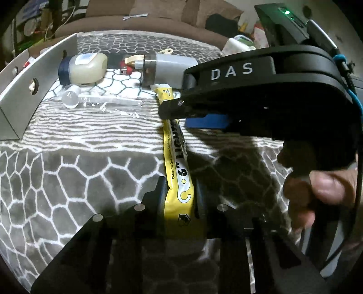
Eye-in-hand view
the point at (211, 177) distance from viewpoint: 14 cm.
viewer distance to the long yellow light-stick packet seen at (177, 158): 12 cm.
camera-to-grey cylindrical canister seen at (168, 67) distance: 17 cm.
